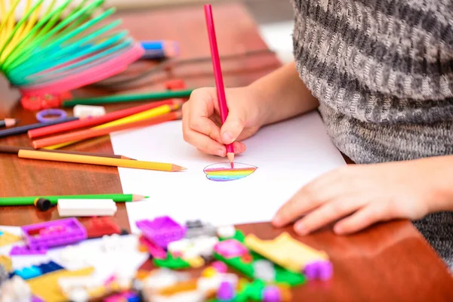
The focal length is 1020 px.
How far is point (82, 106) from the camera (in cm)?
116.6
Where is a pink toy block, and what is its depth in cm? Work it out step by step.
Location: (53, 233)
Opposite edges: (23, 236), (86, 230)
Apparent size = √((86 - 23)² + (236 - 230)²) = 63 px
Physical size ≈ 5.4 cm
Distance = focal length · physical size / apparent size = 1020 · 5.4 / 63 = 87.4 cm
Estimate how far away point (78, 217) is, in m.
0.916
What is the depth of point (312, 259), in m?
0.803
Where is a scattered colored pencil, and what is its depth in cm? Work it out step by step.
Location: (98, 161)
Opposite edges: (20, 153), (186, 168)
Apparent size = √((186 - 20)² + (168 - 153)²) = 167 px
Physical size ≈ 16.7 cm
Distance = focal length · physical size / apparent size = 1020 · 16.7 / 167 = 102.0 cm
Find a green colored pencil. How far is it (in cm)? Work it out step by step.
Location: (129, 98)
Opposite edges: (63, 104), (192, 90)
Apparent size = √((192 - 63)² + (104 - 90)²) = 130 px
Physical size ≈ 15.3 cm
Distance = focal length · physical size / apparent size = 1020 · 15.3 / 130 = 120.0 cm
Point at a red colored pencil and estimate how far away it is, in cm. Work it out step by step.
Location: (218, 75)
Opposite edges: (206, 4), (232, 167)
Apparent size = √((232 - 206)² + (167 - 4)²) = 165 px
Physical size ≈ 16.5 cm
Distance = focal length · physical size / apparent size = 1020 · 16.5 / 165 = 102.0 cm
